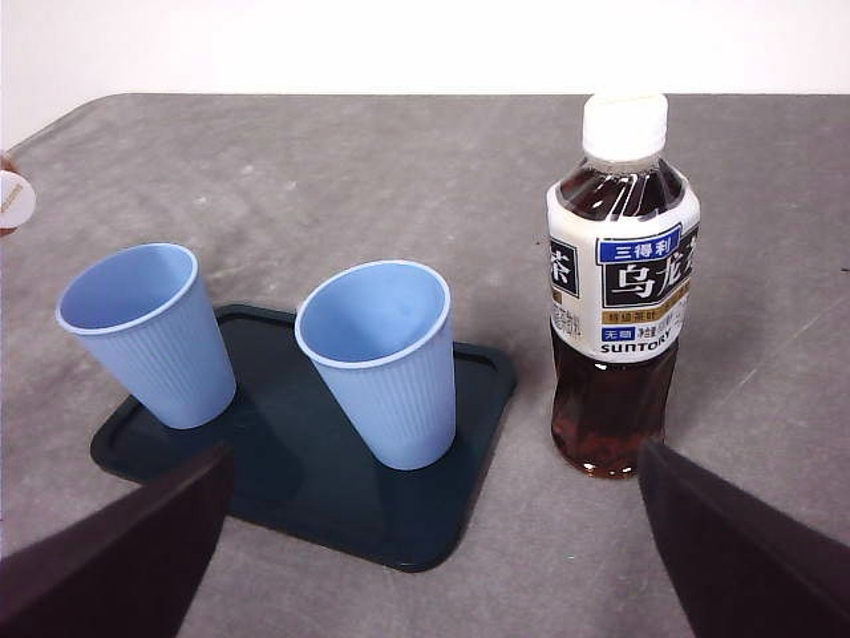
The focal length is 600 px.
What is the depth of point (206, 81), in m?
0.851
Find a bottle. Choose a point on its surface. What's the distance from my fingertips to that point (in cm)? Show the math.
Where the fingertips would meet: pixel (440, 461), depth ≈ 12.3 cm
Bottle: pixel (624, 213), depth ≈ 22.9 cm
Forward = object depth − fingertip depth = 22.9 − 12.3 = 10.6 cm
Right of the fingertips ≈ 7.1 cm
Down from the fingertips ≈ -6.9 cm
Straight-line distance = √(forward² + right² + down²) = √(10.6² + 7.1² + (-6.9)²) = 14.5 cm
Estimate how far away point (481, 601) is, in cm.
30.5
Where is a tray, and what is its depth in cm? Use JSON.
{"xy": [311, 484], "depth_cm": 36.4}
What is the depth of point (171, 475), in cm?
10.5
